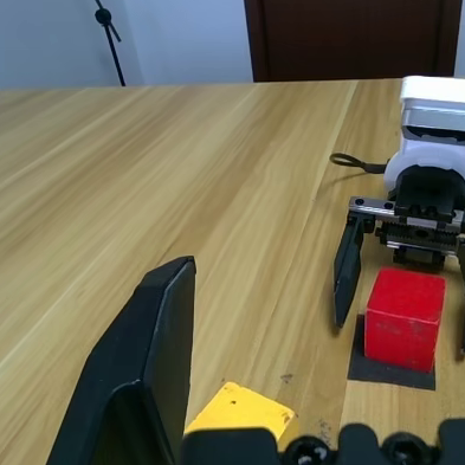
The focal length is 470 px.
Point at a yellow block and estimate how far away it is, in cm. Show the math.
Pixel: (237, 407)
Endpoints: (205, 406), (297, 423)
Size in the image = √((297 - 205)² + (423 - 406)²) = 94 px
Real size ≈ 4.4 cm
Distance from the camera = focal length × real size / size in the image = 470 × 4.4 / 94 = 22.0 cm
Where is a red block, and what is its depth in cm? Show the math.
Pixel: (402, 320)
Endpoints: (395, 365), (410, 272)
Size in the image = √((410 - 395)² + (365 - 272)²) = 94 px
Real size ≈ 5.5 cm
Distance from the camera = focal length × real size / size in the image = 470 × 5.5 / 94 = 27.5 cm
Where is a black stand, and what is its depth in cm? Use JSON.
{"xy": [102, 14], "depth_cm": 173.5}
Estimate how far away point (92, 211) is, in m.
0.469
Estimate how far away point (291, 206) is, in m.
0.444
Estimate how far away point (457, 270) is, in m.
0.344
